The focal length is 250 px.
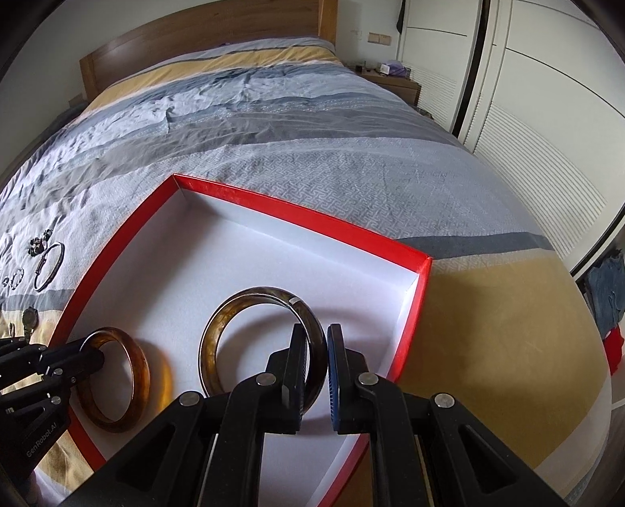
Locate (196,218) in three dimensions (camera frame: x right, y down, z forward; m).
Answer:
(-0.099, -0.031, 0.194)

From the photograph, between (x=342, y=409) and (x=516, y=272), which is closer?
(x=342, y=409)

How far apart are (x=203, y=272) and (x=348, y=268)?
0.331ft

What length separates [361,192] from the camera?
214mm

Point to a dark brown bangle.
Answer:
(215, 328)

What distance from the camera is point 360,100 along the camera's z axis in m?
0.437

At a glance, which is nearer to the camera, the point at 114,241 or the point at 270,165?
the point at 114,241

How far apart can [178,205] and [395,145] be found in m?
0.262

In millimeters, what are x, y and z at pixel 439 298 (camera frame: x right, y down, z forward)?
(84, 29, 147)

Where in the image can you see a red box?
[295, 214]

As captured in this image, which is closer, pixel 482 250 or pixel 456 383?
pixel 456 383

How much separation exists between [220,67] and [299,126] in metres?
1.031

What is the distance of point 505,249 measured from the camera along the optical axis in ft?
0.596

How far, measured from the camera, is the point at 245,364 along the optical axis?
0.413 ft

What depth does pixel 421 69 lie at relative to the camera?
1.145 m

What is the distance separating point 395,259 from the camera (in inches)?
5.47

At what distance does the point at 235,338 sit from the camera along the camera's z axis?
0.443 ft

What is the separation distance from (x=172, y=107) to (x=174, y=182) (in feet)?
1.640

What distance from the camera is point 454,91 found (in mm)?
942
